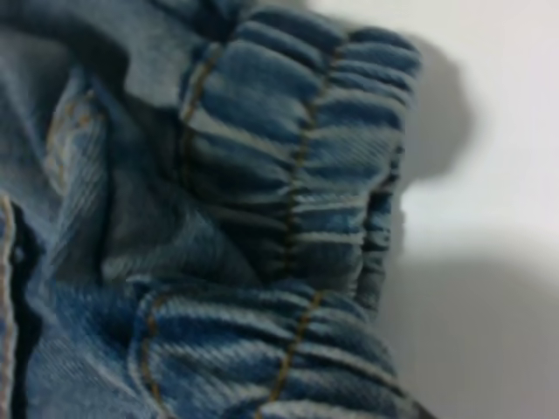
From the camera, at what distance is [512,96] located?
133 mm

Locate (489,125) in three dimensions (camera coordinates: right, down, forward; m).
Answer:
(0.052, -0.021, 0.135)

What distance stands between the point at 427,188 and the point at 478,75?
30 millimetres

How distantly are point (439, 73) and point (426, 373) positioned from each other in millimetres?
77

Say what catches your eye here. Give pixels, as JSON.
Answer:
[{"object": "waistband", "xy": [297, 201]}]

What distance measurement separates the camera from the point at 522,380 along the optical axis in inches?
5.47

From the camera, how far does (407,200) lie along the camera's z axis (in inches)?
5.54

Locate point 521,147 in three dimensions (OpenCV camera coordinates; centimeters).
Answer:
(5.9, -1.5, 13.4)

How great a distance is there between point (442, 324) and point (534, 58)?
0.070 metres

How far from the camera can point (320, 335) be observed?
101 mm

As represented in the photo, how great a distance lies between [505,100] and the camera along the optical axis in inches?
5.24

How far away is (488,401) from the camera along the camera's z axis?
0.141 meters

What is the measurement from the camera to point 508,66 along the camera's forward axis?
5.20 inches

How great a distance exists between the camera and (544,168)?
13.3 centimetres

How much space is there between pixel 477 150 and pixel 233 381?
0.084 meters
